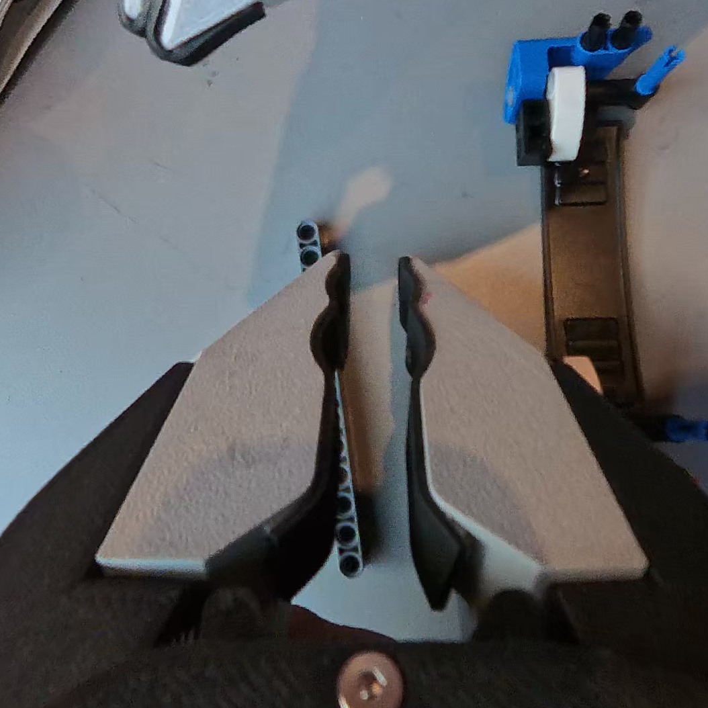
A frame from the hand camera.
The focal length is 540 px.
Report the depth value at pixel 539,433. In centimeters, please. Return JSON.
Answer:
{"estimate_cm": 8.1}
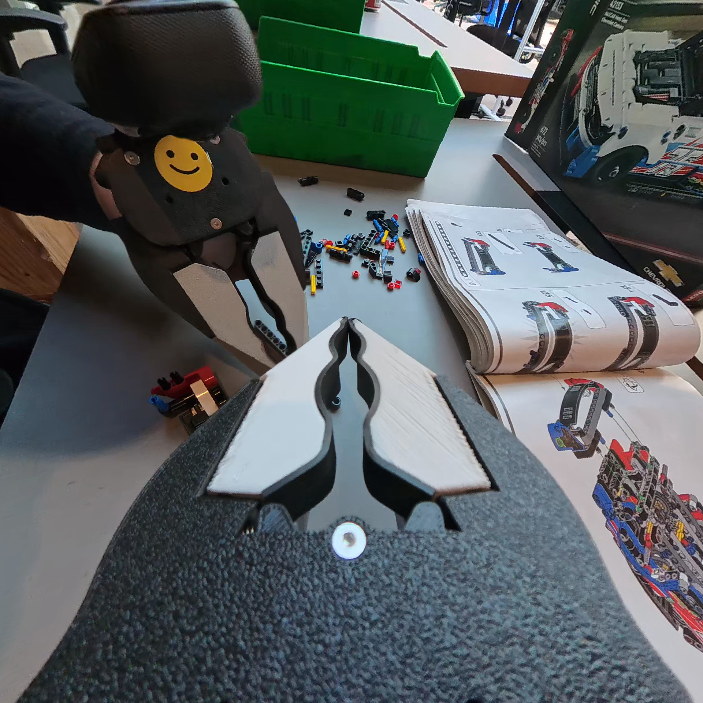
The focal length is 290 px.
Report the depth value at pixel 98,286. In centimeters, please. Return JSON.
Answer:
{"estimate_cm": 26.1}
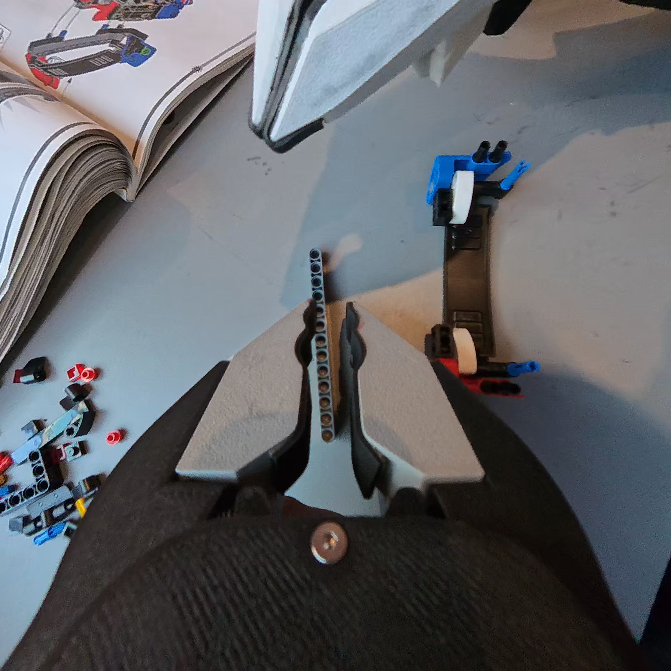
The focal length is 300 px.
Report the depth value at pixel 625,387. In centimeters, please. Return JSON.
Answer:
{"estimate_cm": 15.4}
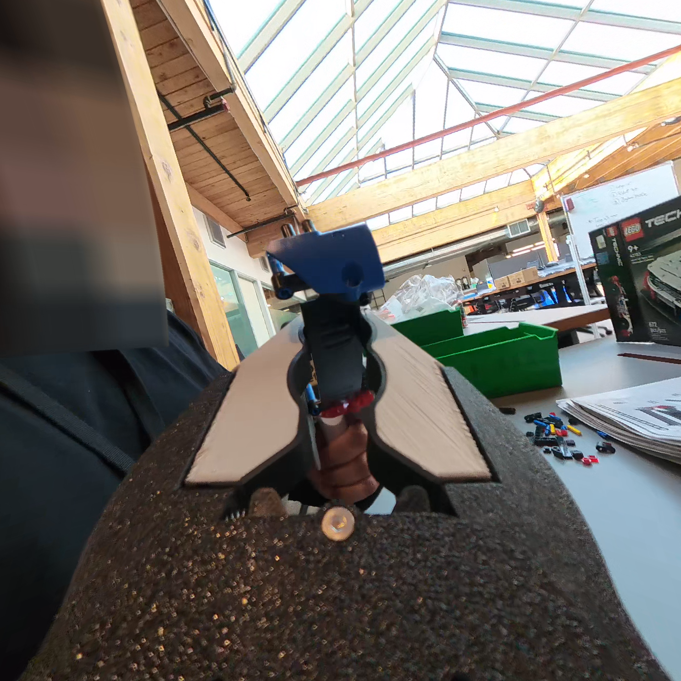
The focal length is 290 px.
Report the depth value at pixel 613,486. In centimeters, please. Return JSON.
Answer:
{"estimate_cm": 26.3}
